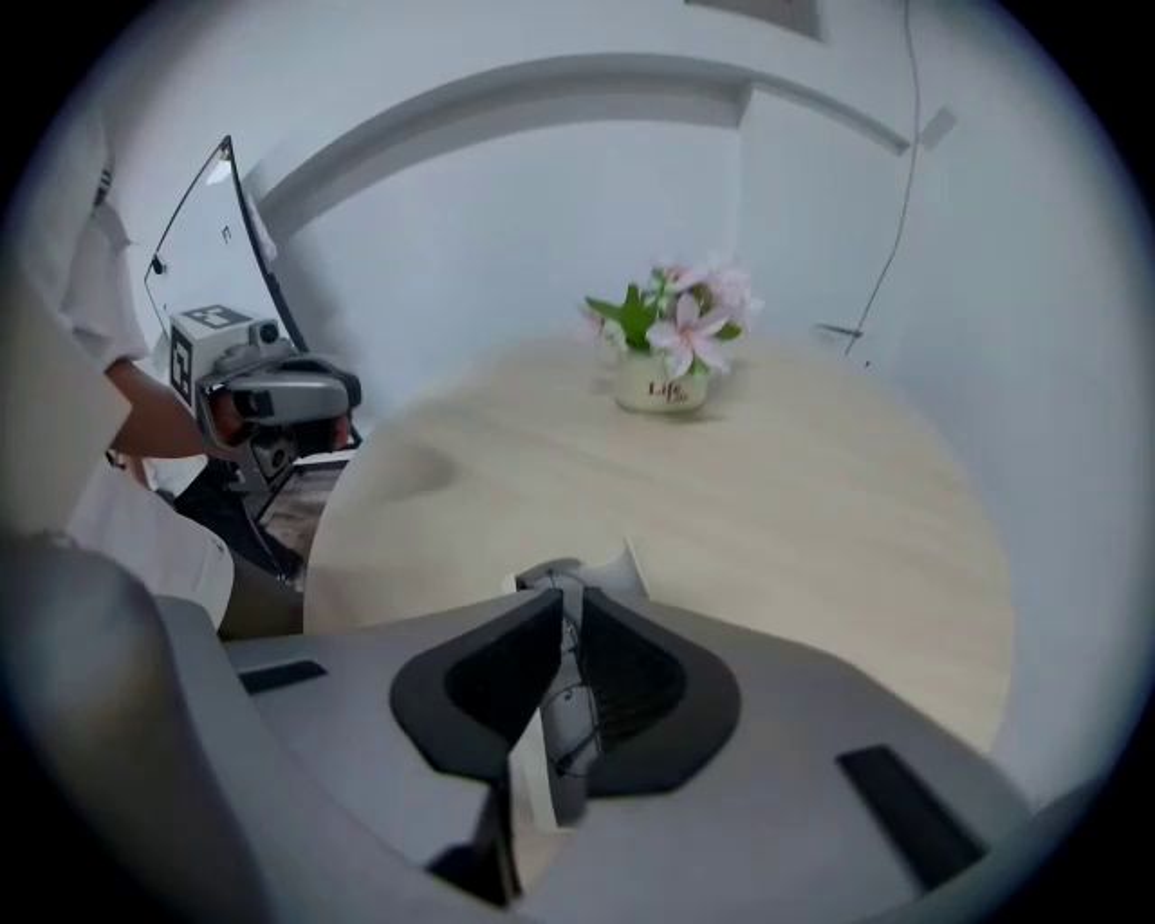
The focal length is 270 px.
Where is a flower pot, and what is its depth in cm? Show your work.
Pixel: (643, 387)
Endpoints: (616, 378), (707, 392)
Size in pixels = √((707 - 616)² + (392 - 378)²) = 92 px
Real size ≈ 11.3 cm
Distance from the camera = focal length · real size / size in pixels = 270 · 11.3 / 92 = 33.2 cm
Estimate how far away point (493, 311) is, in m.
0.910
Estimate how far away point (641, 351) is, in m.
0.284
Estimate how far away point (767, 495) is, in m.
0.229
